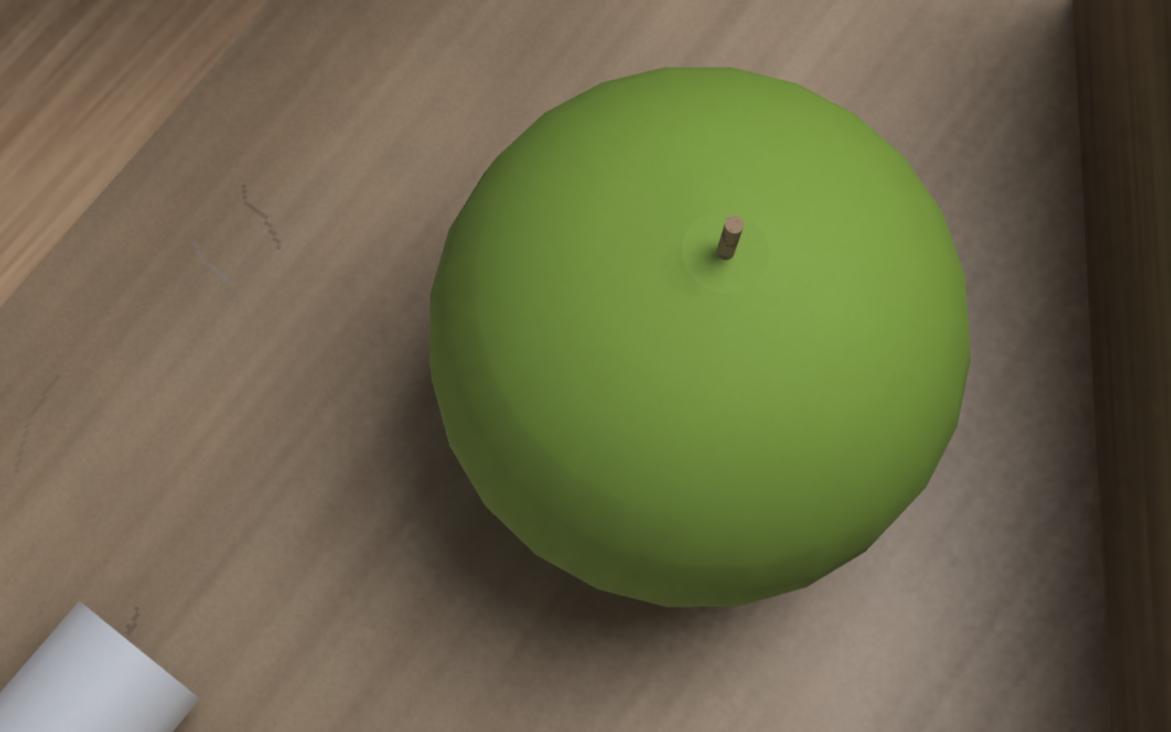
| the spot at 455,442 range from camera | 281 millimetres |
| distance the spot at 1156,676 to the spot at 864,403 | 76 millimetres |
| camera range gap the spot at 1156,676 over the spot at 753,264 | 39 millimetres |
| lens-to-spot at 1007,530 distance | 324 millimetres |
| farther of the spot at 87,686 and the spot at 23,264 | The spot at 23,264 |
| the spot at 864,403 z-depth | 258 millimetres |
